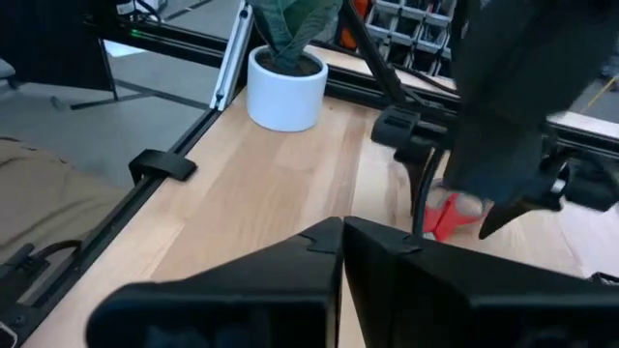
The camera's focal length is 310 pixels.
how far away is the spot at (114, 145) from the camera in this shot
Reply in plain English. The distance between the lens and the spot at (114, 145) is 145.7 cm.
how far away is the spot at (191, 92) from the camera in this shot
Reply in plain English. The distance between the lens and the spot at (191, 92) is 188.5 cm.
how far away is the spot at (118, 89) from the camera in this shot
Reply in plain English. The distance between the lens and the spot at (118, 89) is 178.7 cm.
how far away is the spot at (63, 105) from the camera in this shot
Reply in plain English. The distance between the lens and the spot at (63, 105) is 160.7 cm.
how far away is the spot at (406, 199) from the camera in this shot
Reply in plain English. The distance between the lens and the spot at (406, 199) is 34.1 cm.
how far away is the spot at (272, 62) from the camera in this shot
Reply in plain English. The distance between the lens and the spot at (272, 62) is 38.1 cm.
